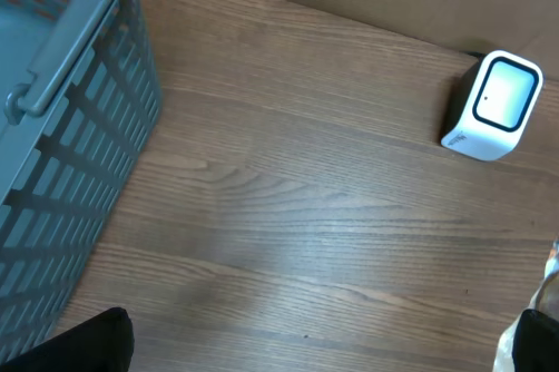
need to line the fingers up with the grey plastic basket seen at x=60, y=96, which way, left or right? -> left
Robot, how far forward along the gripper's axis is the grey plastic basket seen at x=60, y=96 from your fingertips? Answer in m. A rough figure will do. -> 0.13 m
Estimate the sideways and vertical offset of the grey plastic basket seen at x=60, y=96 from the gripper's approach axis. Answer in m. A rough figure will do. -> left: 0.14 m, then up: 0.04 m
